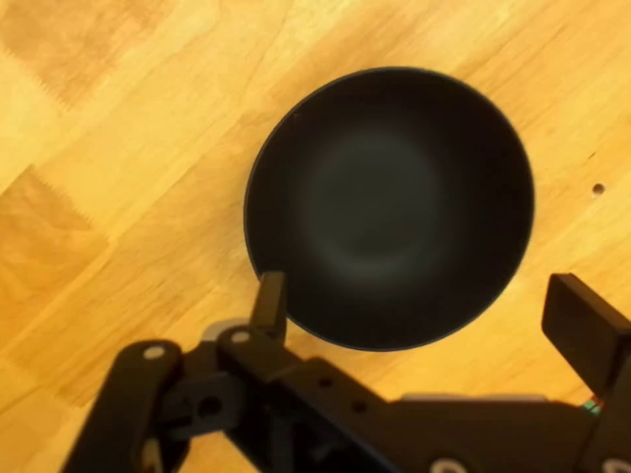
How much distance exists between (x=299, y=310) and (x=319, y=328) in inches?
0.75

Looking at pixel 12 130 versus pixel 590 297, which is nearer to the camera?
pixel 590 297

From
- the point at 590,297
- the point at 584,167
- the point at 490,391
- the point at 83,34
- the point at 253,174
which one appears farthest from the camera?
the point at 490,391

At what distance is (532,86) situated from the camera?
344 millimetres

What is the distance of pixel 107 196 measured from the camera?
1.155ft

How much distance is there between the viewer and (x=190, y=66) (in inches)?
13.00

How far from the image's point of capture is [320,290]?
351 mm

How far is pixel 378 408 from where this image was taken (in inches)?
3.30

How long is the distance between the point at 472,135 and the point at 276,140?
0.132 m

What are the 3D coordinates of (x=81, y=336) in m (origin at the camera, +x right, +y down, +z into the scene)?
(-0.183, 0.079, 0.382)

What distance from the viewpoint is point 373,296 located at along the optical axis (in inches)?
14.32

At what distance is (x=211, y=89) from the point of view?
0.335m

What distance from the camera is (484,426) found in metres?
0.088

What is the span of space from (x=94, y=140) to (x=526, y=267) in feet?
1.111

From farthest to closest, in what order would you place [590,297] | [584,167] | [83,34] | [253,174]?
1. [584,167]
2. [83,34]
3. [253,174]
4. [590,297]

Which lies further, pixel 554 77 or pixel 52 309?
pixel 52 309

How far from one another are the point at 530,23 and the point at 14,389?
0.478 meters

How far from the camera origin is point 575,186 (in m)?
0.366

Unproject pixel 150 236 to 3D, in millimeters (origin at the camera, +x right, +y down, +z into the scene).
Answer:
(-123, 0, 362)

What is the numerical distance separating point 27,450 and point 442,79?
17.16 inches

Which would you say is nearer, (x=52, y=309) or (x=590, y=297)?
(x=590, y=297)

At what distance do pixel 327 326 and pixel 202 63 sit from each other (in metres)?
0.200

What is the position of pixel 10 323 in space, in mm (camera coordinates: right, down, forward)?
(-234, 67, 376)
